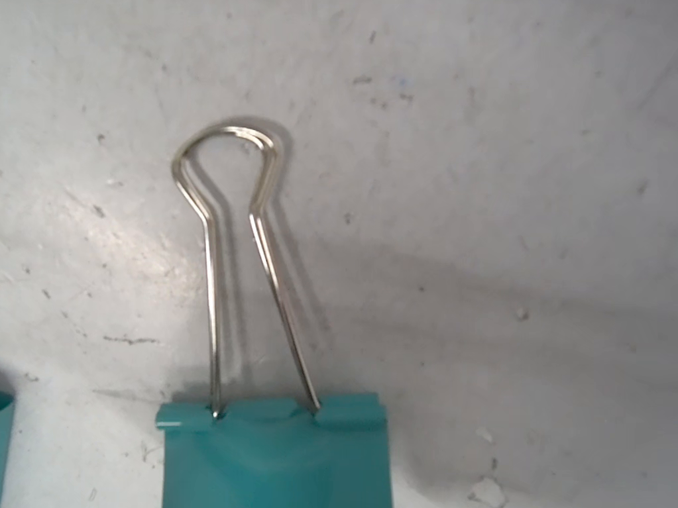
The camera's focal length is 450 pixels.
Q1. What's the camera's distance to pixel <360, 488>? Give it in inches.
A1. It's 4 inches away.

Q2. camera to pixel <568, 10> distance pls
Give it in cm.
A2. About 8 centimetres.

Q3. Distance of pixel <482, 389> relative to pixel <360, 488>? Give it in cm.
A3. Around 3 centimetres, point to point.

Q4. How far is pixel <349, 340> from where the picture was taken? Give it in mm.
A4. I'd estimate 96 millimetres.

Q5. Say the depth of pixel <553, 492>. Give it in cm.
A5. 11 centimetres or so.

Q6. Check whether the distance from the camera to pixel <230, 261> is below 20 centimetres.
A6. Yes

